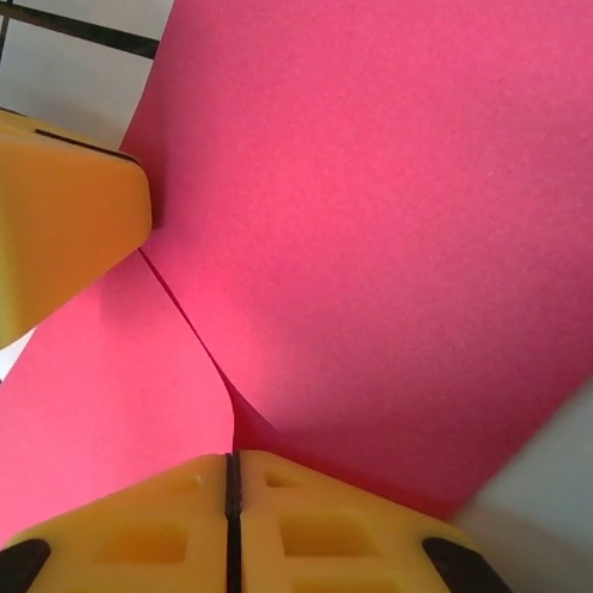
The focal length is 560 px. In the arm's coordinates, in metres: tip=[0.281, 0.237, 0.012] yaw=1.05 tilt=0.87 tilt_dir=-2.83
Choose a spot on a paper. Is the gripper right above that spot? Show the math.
Paper: at (407, 203)
Going straight down, the gripper lands at: (256, 476)
Offset right in the picture ≈ 0.030 m
Offset up in the picture ≈ 0.044 m
Picture right, in the arm's axes = (cos(yaw), sin(yaw)) = (cos(1.05), sin(1.05)) = (0.498, 0.867)
Picture up, in the arm's axes = (-sin(yaw), cos(yaw)) = (-0.867, 0.498)
Move = offset right * picture right + offset up * picture up = 0.030 * (0.498, 0.867) + 0.044 * (-0.867, 0.498) = (-0.023, 0.048) m
New position = tip + move = (0.281, 0.237) + (-0.023, 0.048) = (0.258, 0.285) m
Length of the move = sqrt((-0.023)^2 + 0.048^2) = 0.053 m
Lined up (within 0.02 m)? 0.053 >= 0.02, so no
